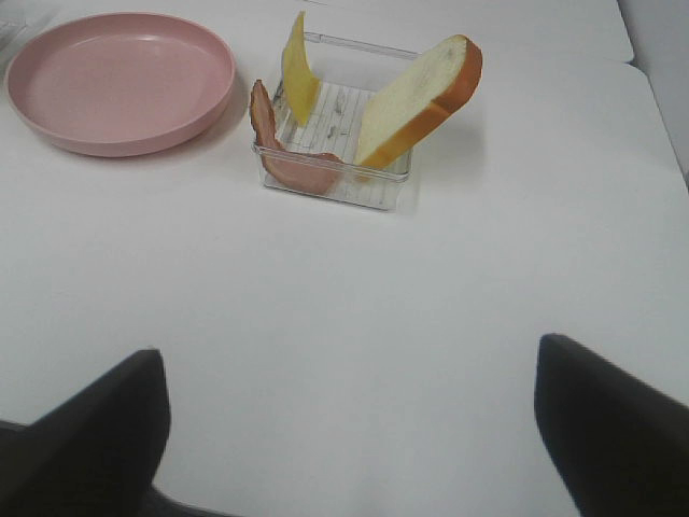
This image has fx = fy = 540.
**Question:** Measure the sideways offset of the curled ham slice at x=309, y=178 from the jaws. (in inches)
**Answer:** 0.9 left

**Question:** Distance the end effector must still advance to come level with the curled ham slice at x=309, y=178 (inches)?
**Answer:** 13.9

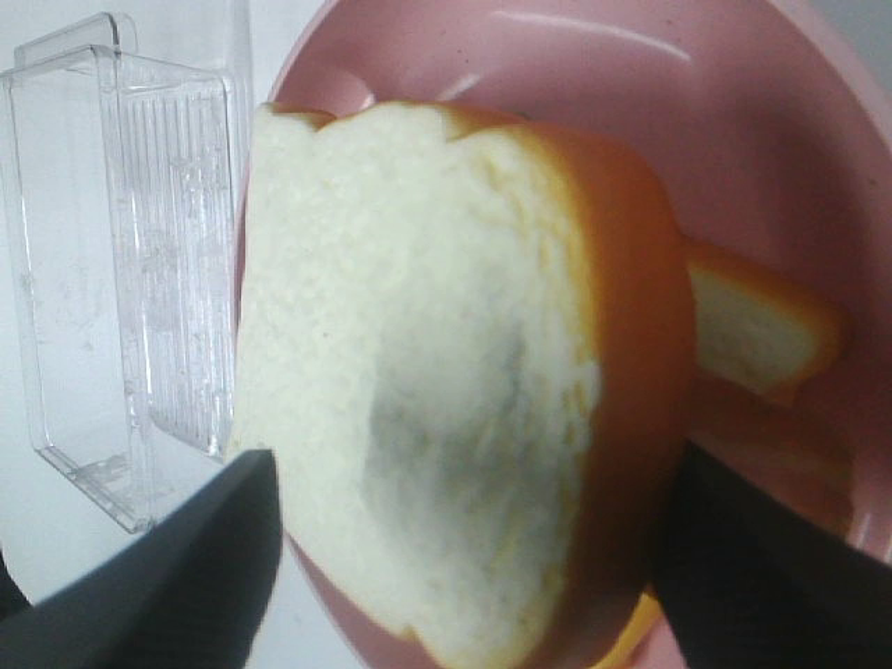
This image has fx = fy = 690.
**Question:** Measure the sideways offset of the plate at x=754, y=110 from the jaws. (in inches)
**Answer:** 2.3 right

**Question:** Distance the end effector must still advance to come level with the plate at x=754, y=110 (inches)?
**Answer:** 1.3

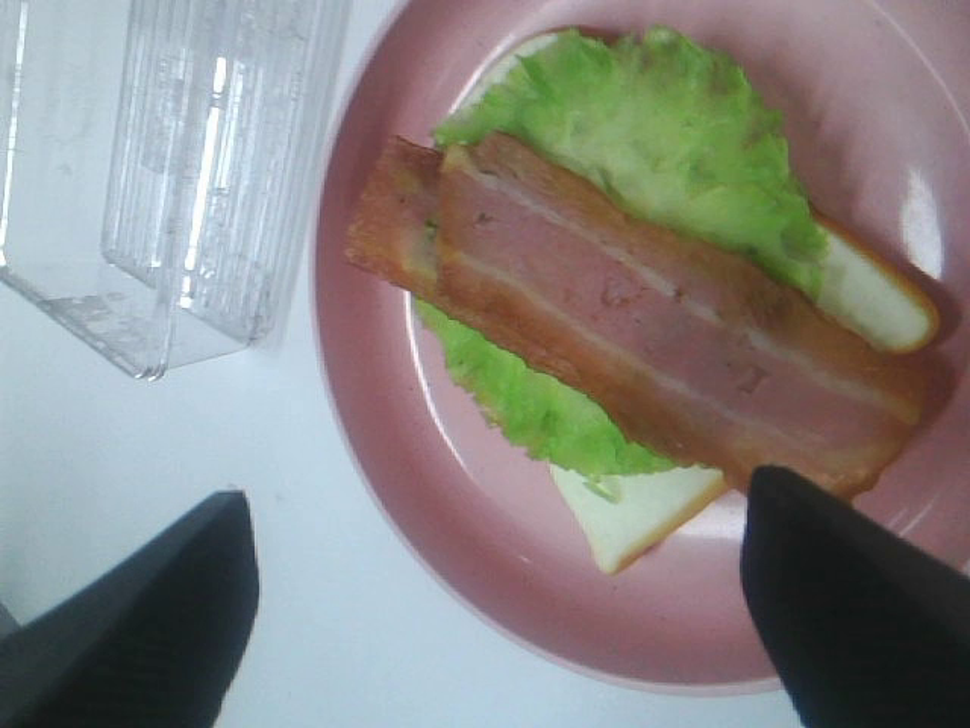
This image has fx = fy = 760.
**Question:** Measure the sideways offset of the ham at x=708, y=360 from the jaws. (in inches)
**Answer:** 2.1 right

**Question:** Distance the end effector must still advance to come level with the ham at x=708, y=360 (inches)?
**Answer:** 2.4

